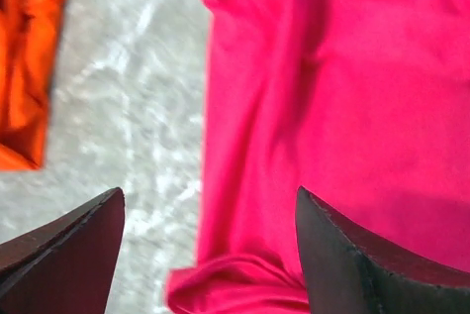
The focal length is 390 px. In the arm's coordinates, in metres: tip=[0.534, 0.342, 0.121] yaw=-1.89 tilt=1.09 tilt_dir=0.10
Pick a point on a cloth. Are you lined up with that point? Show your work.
Cloth: pixel (1, 29)
Where the gripper would land if it went straight down: (313, 192)
Gap right in the picture ≈ -0.292 m
Gap up in the picture ≈ 0.150 m
Picture right, in the arm's axes = (cos(yaw), sin(yaw)) = (cos(-1.89), sin(-1.89)) = (-0.314, -0.949)
Picture up, in the arm's axes = (-sin(yaw), cos(yaw)) = (0.949, -0.314)
Move = gap right * picture right + gap up * picture up = -0.292 * (-0.314, -0.949) + 0.150 * (0.949, -0.314) = (0.234, 0.230) m
Goal = tip + move = (0.534, 0.342) + (0.234, 0.230) = (0.768, 0.572) m
Distance to move = sqrt(0.234^2 + 0.230^2) = 0.328 m
Lined up (within 0.02 m)? 0.328 >= 0.02, so no
